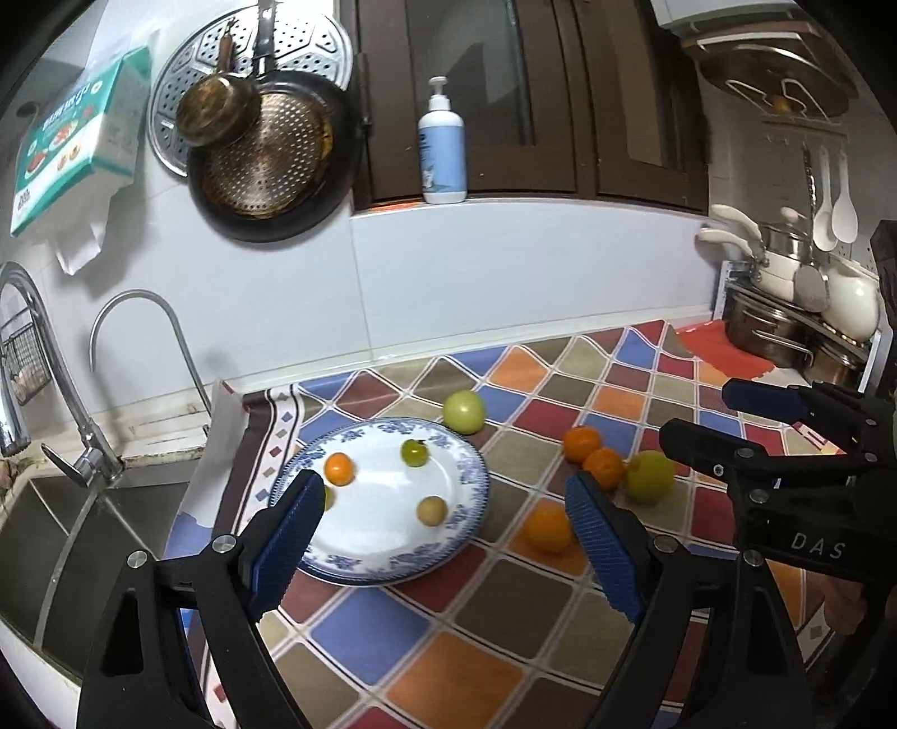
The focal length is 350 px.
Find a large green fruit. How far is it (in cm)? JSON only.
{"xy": [464, 411], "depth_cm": 37.4}
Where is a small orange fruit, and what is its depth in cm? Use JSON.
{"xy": [340, 469], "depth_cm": 32.0}
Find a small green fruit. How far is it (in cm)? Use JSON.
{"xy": [414, 452], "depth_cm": 34.0}
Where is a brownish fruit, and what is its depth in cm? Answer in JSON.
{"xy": [432, 511], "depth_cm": 27.5}
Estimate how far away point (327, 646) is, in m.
0.18
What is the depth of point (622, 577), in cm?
6.4
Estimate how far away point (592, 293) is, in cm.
51.3
